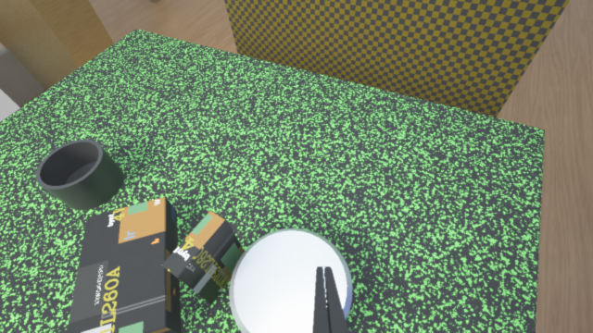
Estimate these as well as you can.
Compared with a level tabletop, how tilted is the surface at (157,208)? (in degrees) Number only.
0
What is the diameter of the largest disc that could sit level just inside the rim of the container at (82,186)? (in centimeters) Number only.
5.2
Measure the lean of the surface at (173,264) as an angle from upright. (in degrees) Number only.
90
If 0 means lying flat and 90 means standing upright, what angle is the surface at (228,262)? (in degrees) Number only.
90
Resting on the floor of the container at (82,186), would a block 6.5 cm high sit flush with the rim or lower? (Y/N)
N
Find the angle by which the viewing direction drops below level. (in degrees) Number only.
53
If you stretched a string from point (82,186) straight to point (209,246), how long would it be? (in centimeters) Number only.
16.1
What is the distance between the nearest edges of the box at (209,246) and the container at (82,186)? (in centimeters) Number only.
14.0
